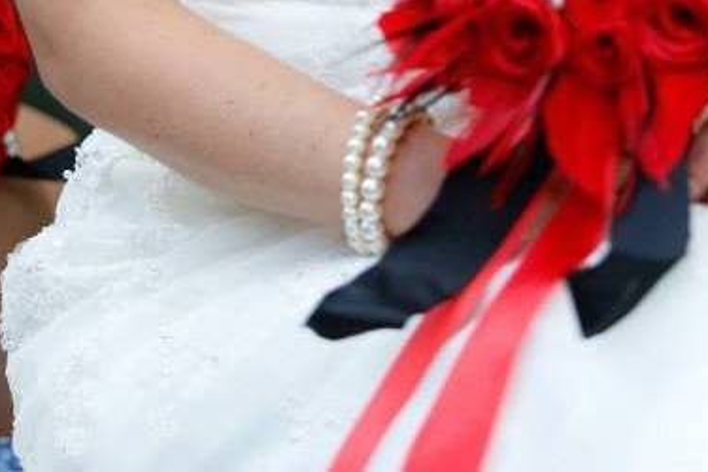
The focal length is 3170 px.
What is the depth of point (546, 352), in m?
1.254
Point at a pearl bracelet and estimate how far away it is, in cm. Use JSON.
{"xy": [370, 174], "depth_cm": 130.8}
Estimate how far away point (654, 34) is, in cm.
120.5
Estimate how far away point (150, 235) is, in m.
1.480
